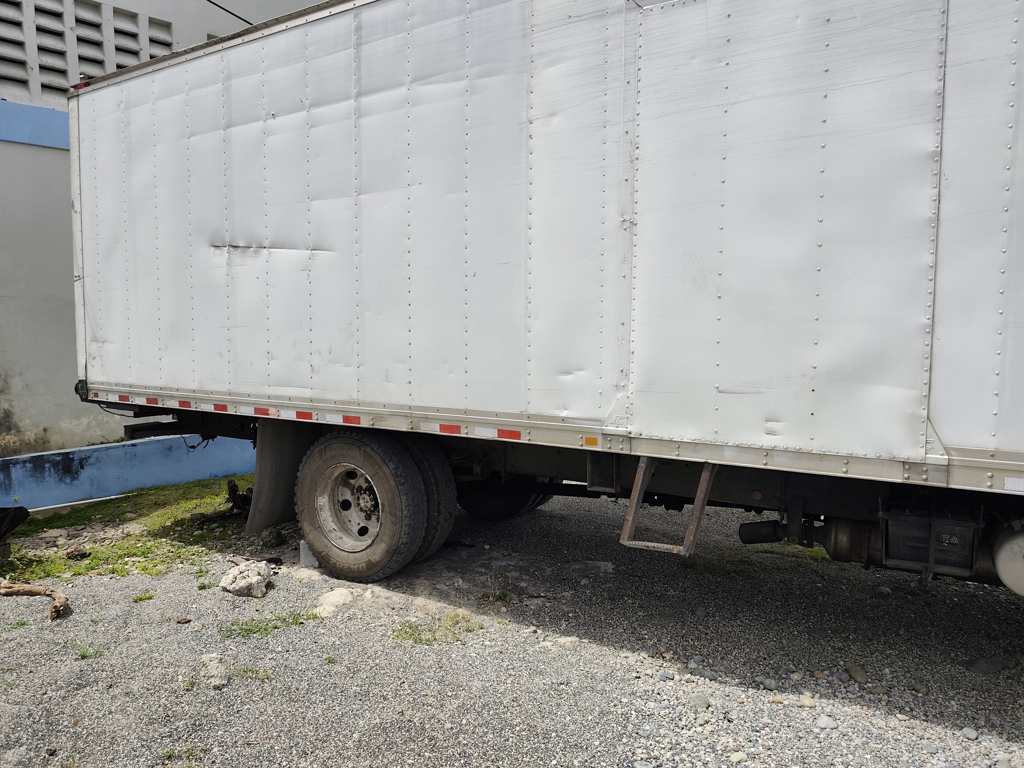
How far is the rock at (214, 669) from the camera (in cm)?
316.8
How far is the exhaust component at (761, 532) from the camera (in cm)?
403.6
